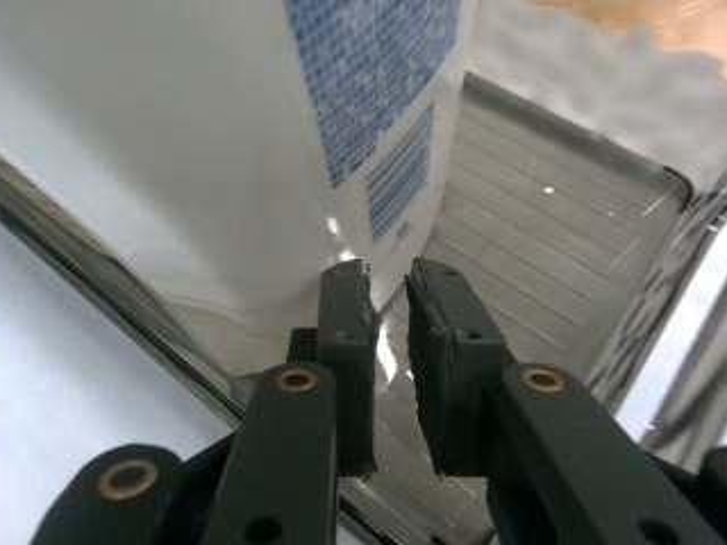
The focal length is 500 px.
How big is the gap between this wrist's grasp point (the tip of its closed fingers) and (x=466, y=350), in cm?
4.0

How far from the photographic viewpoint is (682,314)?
15.8 cm

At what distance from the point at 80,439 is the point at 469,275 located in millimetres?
135

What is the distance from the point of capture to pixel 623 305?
160mm

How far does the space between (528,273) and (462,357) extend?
100 millimetres

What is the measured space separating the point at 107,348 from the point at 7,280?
5.1 cm

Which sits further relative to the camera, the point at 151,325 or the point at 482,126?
the point at 482,126

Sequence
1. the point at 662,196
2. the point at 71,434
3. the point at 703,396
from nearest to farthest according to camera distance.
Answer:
the point at 703,396 → the point at 71,434 → the point at 662,196

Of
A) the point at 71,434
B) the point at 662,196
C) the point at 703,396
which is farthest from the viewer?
the point at 662,196

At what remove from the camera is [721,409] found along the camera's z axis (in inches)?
3.06

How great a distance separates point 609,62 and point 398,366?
0.389ft

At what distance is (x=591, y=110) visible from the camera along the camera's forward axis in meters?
0.178

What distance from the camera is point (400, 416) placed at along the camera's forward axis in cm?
15.0

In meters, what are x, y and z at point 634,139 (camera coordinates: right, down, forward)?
(0.095, -0.047, 0.176)

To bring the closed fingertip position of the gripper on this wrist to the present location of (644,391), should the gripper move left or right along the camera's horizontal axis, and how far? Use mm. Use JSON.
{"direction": "right", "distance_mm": 79}

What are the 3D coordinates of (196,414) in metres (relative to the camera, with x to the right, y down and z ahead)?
(-0.053, 0.045, 0.153)

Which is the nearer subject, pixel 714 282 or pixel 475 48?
pixel 714 282

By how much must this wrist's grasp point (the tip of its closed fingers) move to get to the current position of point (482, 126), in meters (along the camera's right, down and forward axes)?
(0.041, -0.062, 0.076)

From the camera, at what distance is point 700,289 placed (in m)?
0.161

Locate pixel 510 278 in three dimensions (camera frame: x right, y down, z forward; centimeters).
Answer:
(4.8, 0.2, 16.5)

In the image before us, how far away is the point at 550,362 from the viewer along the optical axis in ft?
0.505

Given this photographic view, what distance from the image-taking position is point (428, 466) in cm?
14.4

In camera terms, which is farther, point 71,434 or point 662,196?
point 662,196

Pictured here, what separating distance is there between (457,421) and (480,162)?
128mm

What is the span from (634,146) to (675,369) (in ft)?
0.257

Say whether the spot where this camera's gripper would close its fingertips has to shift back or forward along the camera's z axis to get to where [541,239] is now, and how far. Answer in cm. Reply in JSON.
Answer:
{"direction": "forward", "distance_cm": 5.7}

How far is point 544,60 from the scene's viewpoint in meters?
0.174
